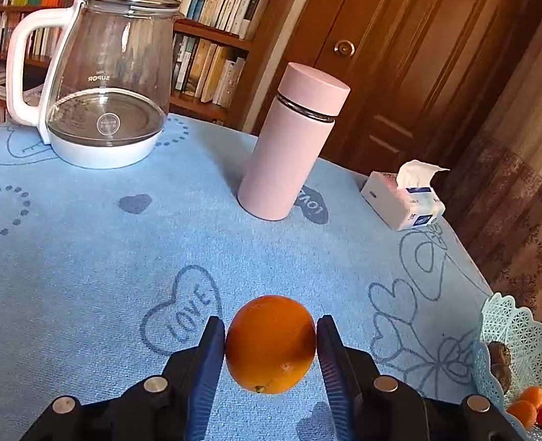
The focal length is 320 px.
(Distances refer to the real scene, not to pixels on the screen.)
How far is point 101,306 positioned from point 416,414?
0.20 meters

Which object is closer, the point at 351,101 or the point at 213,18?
the point at 213,18

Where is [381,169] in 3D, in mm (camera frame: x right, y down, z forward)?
(461, -218, 1257)

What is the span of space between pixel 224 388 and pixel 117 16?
334mm

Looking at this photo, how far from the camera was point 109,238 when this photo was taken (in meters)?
0.24

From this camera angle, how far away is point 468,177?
931mm

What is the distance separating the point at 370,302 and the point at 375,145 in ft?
3.42

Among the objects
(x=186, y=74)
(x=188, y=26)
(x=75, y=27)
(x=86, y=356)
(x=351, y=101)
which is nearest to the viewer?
(x=86, y=356)

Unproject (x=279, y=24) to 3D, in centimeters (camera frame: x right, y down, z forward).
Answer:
(3.2, -71.6, 98.9)

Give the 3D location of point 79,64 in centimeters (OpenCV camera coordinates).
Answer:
(-19.2, -16.2, 24.9)

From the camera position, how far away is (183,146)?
39.6cm

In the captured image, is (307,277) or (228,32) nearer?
(307,277)

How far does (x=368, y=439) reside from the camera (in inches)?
2.25

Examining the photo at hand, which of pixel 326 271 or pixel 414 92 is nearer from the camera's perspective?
pixel 326 271

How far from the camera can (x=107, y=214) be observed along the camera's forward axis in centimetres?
25.6

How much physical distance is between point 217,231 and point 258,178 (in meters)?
0.07

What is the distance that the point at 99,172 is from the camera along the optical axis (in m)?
0.29

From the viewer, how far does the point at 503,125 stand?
0.81 metres

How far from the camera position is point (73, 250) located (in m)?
0.21

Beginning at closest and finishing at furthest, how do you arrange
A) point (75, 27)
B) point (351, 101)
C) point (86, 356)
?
point (86, 356), point (75, 27), point (351, 101)

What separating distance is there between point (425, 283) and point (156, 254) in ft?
1.05

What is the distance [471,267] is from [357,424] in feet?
1.68

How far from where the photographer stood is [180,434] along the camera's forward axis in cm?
5.7
